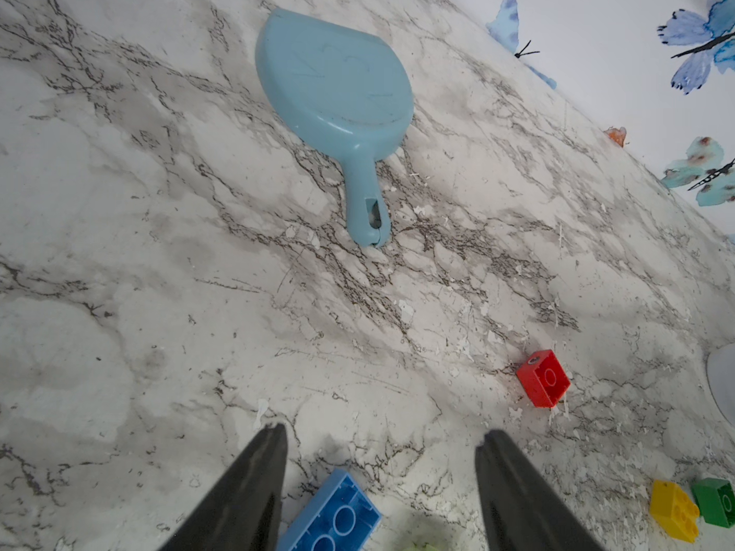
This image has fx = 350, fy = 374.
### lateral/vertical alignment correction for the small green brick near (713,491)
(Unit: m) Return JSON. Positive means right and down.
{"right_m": 0.325, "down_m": 0.265}

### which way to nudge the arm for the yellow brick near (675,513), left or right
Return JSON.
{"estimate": "right"}

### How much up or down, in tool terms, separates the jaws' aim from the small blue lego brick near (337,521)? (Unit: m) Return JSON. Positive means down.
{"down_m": 0.131}

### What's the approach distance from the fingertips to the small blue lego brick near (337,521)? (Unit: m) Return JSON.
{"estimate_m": 0.048}

